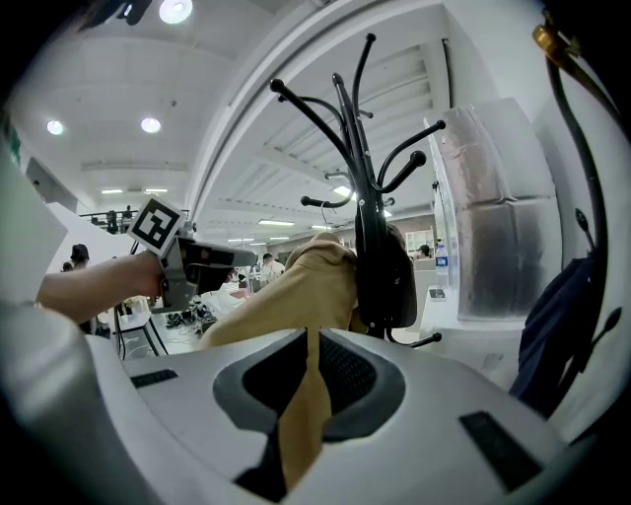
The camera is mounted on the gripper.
**How far from the camera would you say the surface at (386,367) is? (Unit: inches) Leave out the unit.**
2.1

**Tell me the distance between the camera and the surface at (254,123). (Unit: inches) Leave out the unit.**
36.4

**What's the distance to the surface at (358,349) from the camera position? (Unit: inches) Leave out the unit.**
2.9

**Give me the depth of the surface at (338,165). (Unit: inches) Leave out the unit.**
85.7

**What's the 3D distance the surface at (254,123) to the surface at (359,316)? (Unit: inches) Leave out the unit.**
57.1

**Identify the one closer to the camera: the surface at (224,309) or the surface at (359,316).**
surface at (359,316)

**What's the z-distance of the surface at (228,265) from the camera? (Unit: inches) Leave out the unit.**
8.4

**What is the true 3D distance from the surface at (338,165) to the surface at (358,349)? (Unit: inches) Leave out the unit.**
101.6

